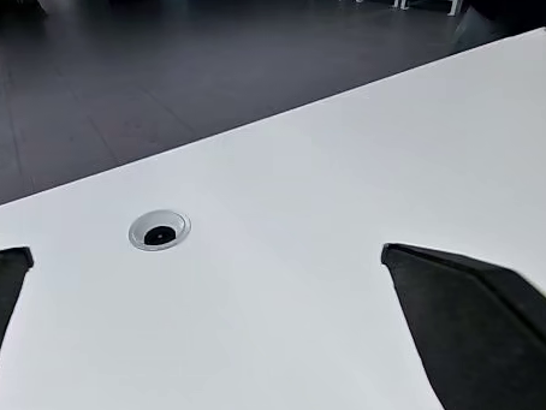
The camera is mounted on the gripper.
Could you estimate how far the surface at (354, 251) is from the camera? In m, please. about 0.336 m
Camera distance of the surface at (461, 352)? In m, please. about 0.071 m
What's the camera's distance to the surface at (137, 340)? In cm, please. about 25.6 cm
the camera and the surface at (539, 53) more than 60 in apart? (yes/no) no
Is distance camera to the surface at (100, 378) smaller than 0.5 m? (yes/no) yes
